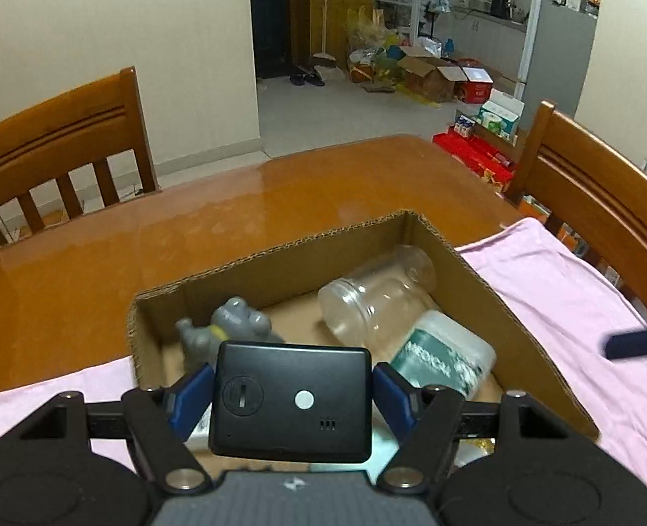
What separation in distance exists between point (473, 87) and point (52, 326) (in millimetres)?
3461

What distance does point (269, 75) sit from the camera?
3277 mm

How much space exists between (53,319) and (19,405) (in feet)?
0.343

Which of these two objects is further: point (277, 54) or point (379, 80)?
point (277, 54)

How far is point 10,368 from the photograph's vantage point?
0.261 m

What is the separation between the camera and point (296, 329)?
307mm

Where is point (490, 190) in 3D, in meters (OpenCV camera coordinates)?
(0.247, -0.109, 0.503)

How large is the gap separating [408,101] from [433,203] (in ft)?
9.215

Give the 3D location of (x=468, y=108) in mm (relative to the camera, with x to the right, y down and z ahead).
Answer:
(1271, -1333, 2844)

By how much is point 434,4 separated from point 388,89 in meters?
1.531

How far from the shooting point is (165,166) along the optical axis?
6.247 ft

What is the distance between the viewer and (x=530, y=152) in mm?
517

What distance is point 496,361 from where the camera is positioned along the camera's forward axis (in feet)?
0.870

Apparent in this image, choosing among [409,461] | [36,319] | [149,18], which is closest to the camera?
[409,461]

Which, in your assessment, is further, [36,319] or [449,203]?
[449,203]

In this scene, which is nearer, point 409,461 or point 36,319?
point 409,461

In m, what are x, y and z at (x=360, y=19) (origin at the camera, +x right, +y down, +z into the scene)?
(0.411, -2.391, 3.064)

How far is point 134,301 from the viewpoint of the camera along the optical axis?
0.247m

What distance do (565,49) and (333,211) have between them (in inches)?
77.69

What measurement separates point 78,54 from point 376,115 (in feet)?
6.659

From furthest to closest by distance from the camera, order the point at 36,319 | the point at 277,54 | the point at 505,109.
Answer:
1. the point at 277,54
2. the point at 505,109
3. the point at 36,319

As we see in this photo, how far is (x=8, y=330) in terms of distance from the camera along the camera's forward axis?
0.957 feet

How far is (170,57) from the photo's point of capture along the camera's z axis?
1.521 meters
